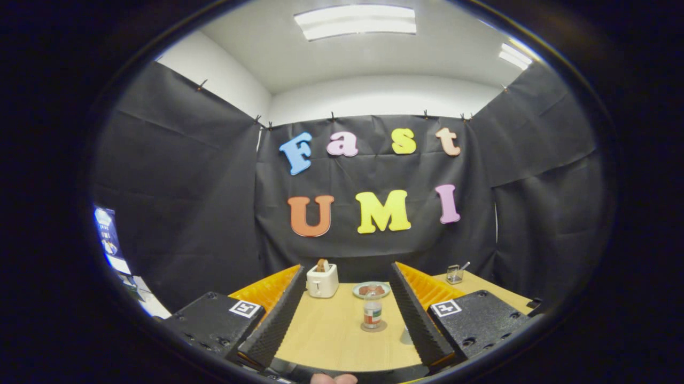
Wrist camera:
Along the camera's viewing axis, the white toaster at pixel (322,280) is 0.75 meters out.
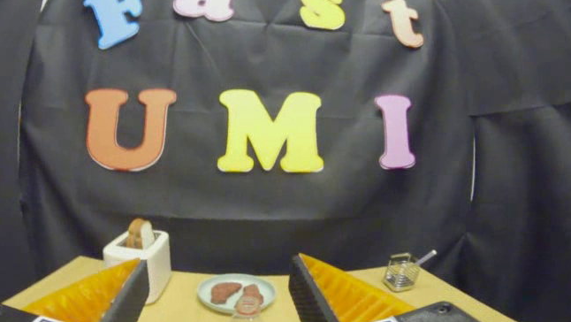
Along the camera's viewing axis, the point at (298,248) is 0.93 meters out.
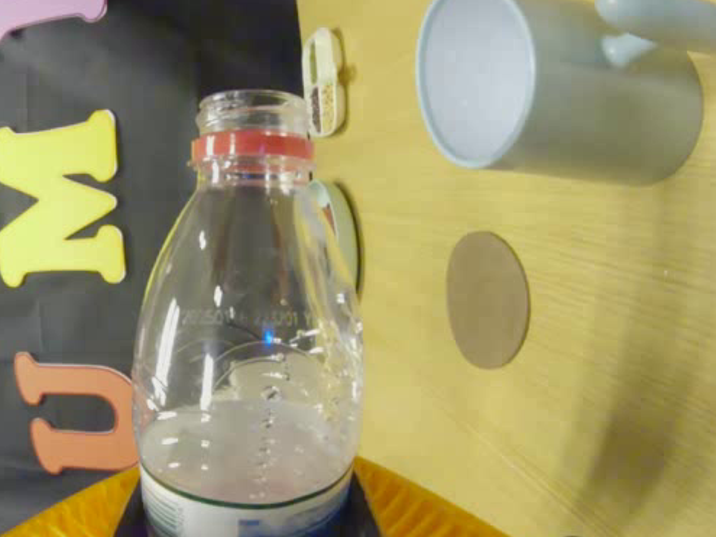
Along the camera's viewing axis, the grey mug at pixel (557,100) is 0.14 meters out.
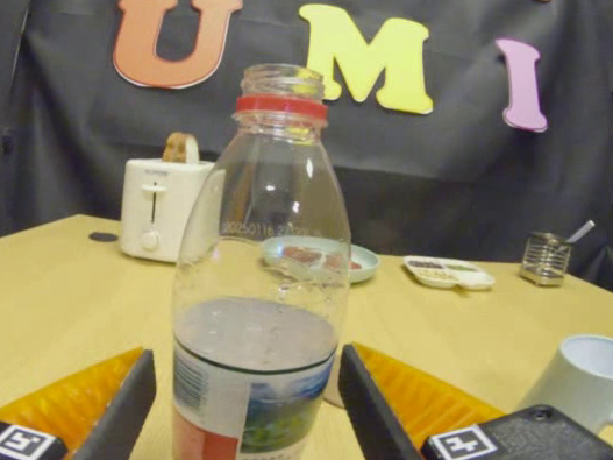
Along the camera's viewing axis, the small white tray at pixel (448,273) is 0.63 meters out.
